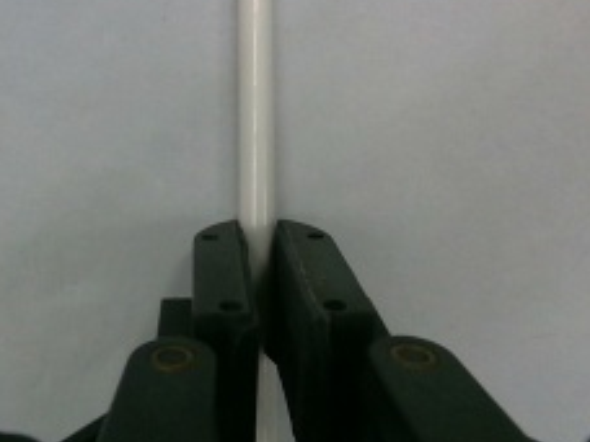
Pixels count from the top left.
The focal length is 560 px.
- depth from camera for the stick at (254, 76)
Measure in centimetres.
- roughly 10.3 centimetres
- Find the distance between the point at (55, 161) and the camera. Measure in centimetres.
- roughly 9.9 centimetres
- Check which of the point at (296, 158) and the point at (223, 383) is farther from the camera.
- the point at (296, 158)
- Estimate the real-world distance between the point at (296, 158) and the stick at (254, 76). Measure in centimetres.
- roughly 1.7 centimetres
